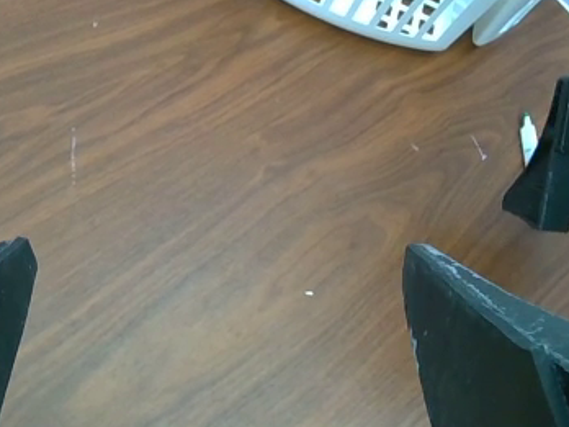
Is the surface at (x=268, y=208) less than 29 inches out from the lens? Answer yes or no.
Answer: Yes
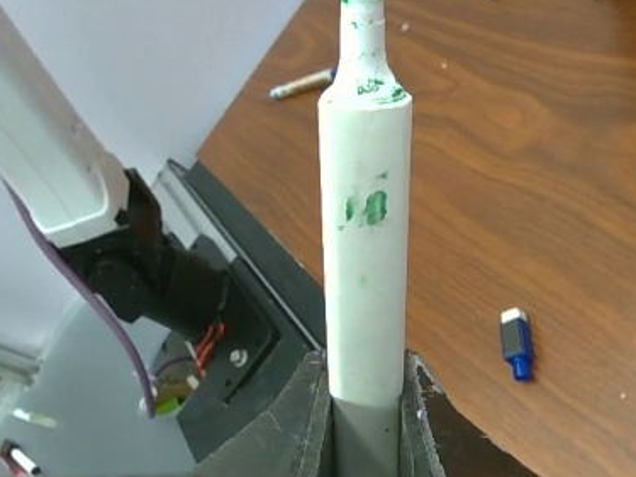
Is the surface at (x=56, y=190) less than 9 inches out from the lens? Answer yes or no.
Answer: No
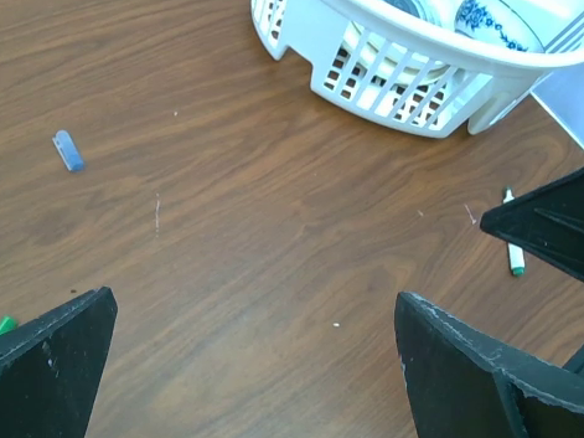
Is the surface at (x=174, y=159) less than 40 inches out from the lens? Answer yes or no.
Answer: Yes
